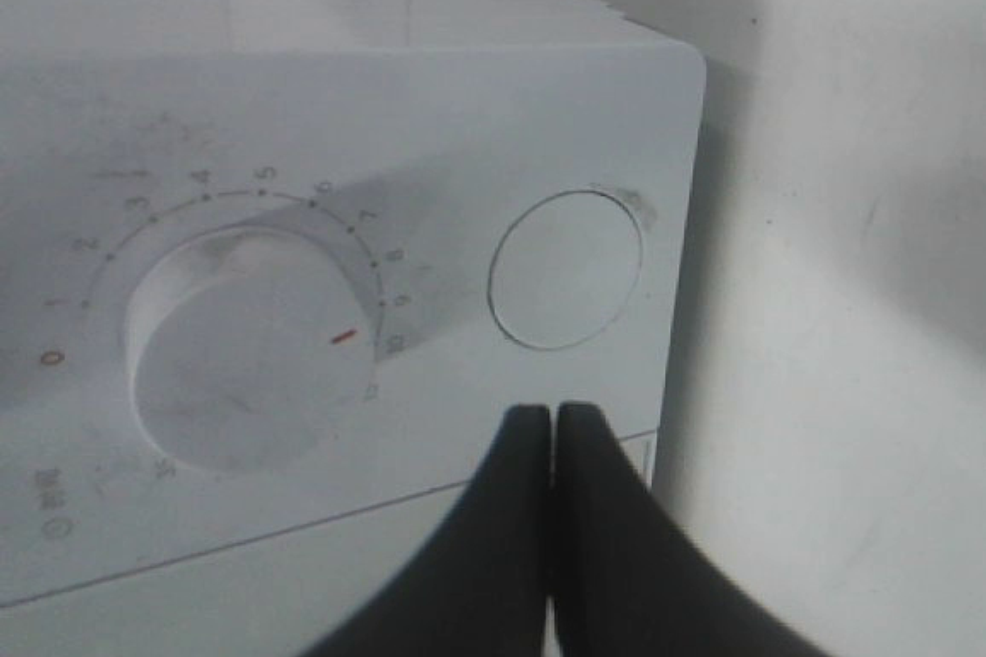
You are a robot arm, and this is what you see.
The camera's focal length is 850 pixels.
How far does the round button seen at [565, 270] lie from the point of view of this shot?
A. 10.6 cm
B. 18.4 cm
B

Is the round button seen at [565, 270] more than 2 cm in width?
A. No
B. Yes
B

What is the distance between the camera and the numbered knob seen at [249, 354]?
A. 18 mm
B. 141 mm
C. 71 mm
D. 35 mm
B

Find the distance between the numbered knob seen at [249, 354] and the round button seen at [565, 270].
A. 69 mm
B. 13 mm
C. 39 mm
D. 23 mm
A

